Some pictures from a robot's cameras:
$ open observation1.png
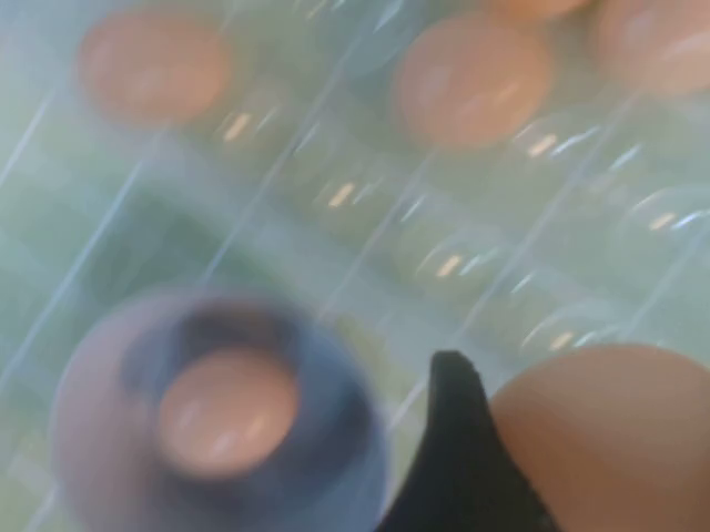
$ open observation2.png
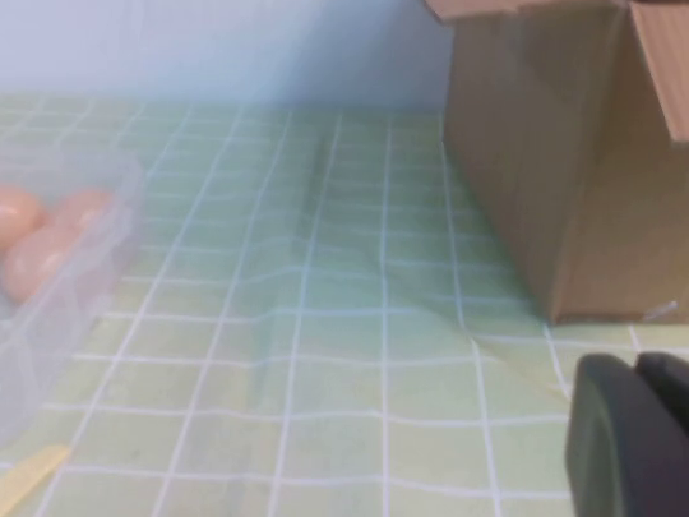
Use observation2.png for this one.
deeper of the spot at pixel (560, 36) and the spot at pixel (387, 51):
the spot at pixel (387, 51)
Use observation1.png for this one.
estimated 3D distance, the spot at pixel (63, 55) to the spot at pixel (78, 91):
1.6 centimetres
